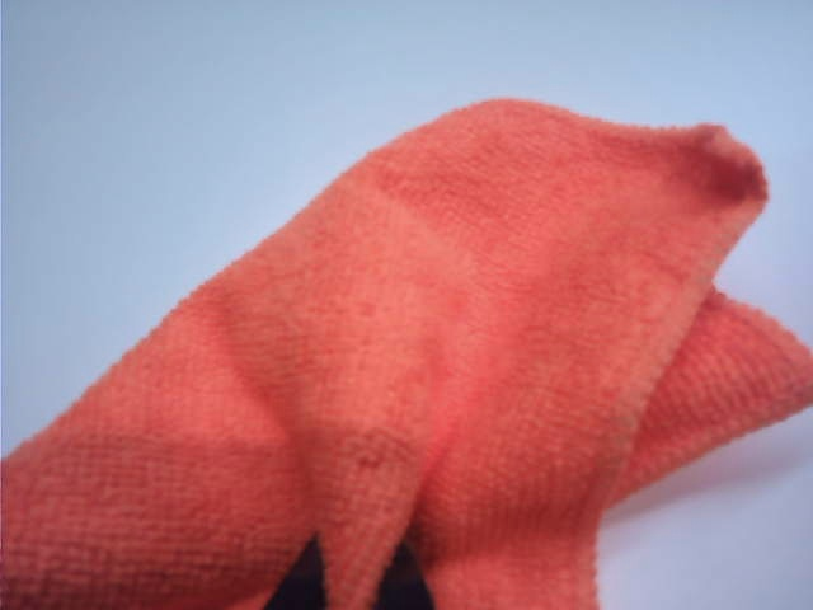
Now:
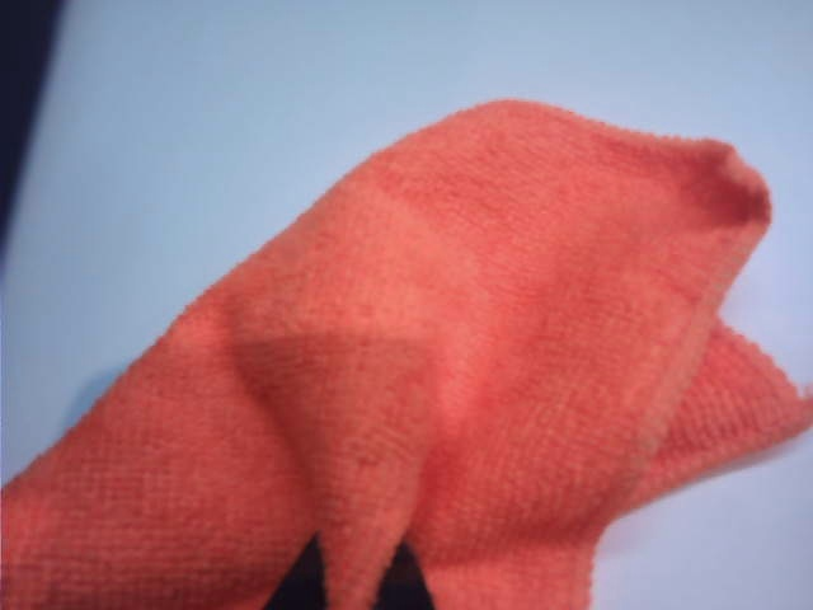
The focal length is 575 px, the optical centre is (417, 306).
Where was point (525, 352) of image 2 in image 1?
moved
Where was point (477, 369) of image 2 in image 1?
moved
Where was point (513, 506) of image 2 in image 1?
moved
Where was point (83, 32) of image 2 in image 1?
out of view
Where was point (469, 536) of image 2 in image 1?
moved
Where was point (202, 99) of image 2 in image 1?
out of view
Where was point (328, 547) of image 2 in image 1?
on the gripper
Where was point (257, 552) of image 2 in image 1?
moved
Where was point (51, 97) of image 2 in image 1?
out of view
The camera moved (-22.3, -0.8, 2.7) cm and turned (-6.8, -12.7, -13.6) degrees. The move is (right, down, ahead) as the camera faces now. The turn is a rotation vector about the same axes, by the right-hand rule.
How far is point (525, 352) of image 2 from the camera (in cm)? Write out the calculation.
Same point in image 1: it moved, so can't triangulate
Estimated depth ≈ 12.5 cm
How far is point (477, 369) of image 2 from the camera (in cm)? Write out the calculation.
Same point in image 1: it moved, so can't triangulate
Estimated depth ≈ 12.3 cm
